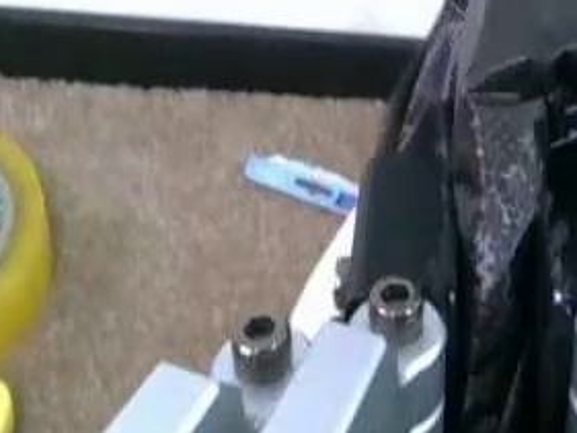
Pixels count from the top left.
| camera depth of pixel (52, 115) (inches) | 21.0 |
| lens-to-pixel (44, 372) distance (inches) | 17.6 |
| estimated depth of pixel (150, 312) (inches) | 18.5 |
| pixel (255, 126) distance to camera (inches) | 21.6 |
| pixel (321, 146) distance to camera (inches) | 21.5 |
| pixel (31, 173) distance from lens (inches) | 18.2 |
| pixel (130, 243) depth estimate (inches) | 19.4 |
